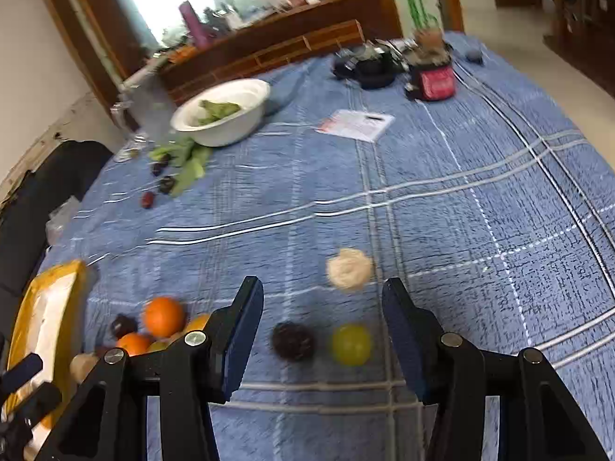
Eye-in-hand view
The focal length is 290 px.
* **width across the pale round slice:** 3.1 cm.
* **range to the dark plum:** 16.0 cm.
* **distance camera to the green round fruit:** 14.8 cm.
